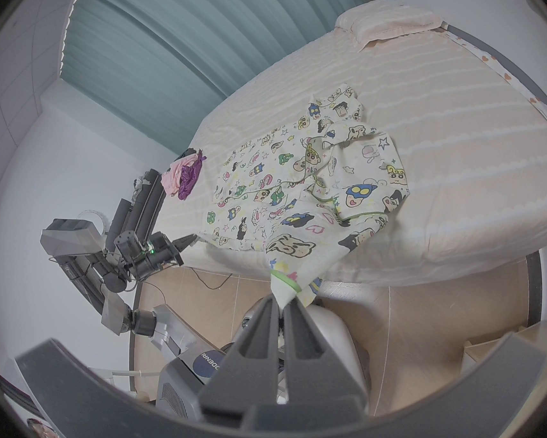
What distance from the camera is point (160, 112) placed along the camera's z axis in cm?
173.6

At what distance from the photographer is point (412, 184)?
221 millimetres

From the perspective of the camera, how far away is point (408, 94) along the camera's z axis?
0.26 m

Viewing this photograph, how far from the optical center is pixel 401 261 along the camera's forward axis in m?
0.23

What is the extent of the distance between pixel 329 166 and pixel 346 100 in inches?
8.74

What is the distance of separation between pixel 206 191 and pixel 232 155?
0.19 metres

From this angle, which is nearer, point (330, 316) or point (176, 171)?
point (330, 316)

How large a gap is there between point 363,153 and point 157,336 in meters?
0.73

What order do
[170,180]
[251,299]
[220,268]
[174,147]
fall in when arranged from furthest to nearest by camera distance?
[174,147]
[170,180]
[251,299]
[220,268]

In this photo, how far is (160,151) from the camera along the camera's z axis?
2328 millimetres

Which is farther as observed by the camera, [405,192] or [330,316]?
[330,316]

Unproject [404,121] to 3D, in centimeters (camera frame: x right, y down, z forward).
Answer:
(27.8, -20.3, 25.5)

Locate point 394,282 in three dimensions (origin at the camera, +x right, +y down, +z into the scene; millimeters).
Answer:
(278, 150, 318)

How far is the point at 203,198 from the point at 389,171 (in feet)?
2.21

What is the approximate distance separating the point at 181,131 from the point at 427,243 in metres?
2.80

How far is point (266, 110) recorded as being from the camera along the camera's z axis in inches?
25.55

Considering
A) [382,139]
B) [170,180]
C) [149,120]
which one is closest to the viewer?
[382,139]

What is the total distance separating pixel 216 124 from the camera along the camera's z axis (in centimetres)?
108.8

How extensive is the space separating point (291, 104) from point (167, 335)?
878 millimetres

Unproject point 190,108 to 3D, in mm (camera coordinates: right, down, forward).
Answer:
(-1085, -1401, 1732)

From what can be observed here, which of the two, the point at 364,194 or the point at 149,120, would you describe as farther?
the point at 149,120

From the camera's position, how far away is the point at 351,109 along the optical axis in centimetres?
34.2

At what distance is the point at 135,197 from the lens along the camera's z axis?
6.830ft
